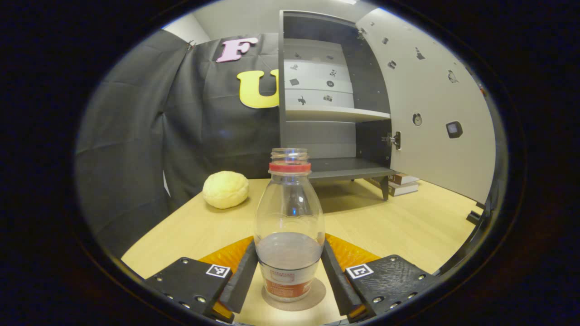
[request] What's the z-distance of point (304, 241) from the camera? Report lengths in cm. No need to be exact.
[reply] 9 centimetres
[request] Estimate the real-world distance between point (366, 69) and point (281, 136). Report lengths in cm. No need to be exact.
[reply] 55 centimetres
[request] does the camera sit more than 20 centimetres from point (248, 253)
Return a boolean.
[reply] false
